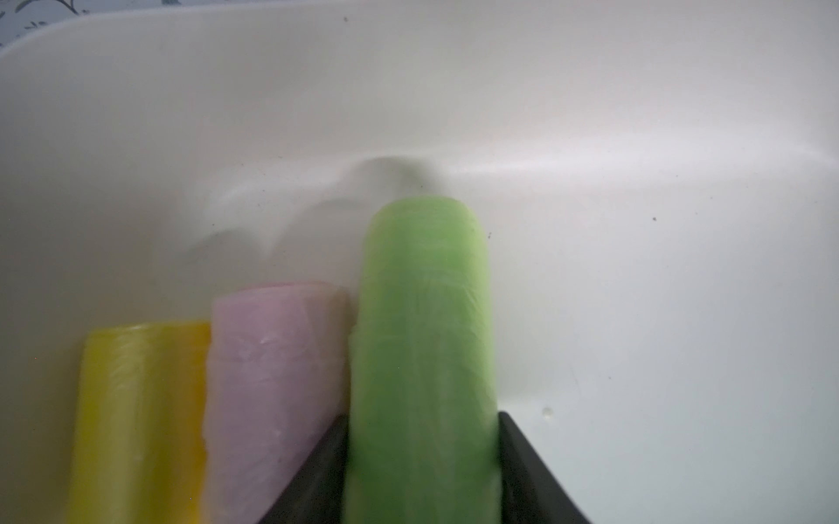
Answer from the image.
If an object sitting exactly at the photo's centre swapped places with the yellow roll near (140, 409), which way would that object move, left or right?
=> left
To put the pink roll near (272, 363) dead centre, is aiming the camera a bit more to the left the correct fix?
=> yes
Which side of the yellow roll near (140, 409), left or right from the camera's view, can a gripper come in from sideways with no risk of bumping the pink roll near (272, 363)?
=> left
